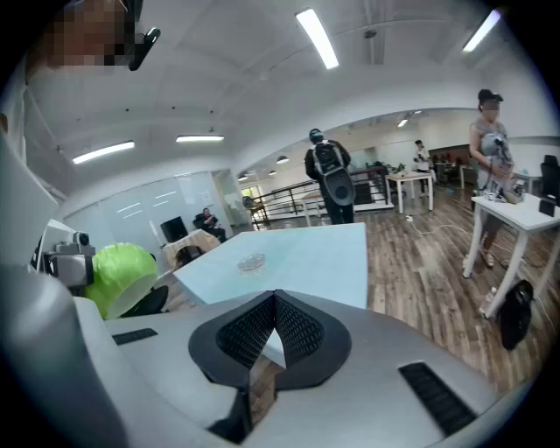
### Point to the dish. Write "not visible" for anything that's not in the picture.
(252, 261)

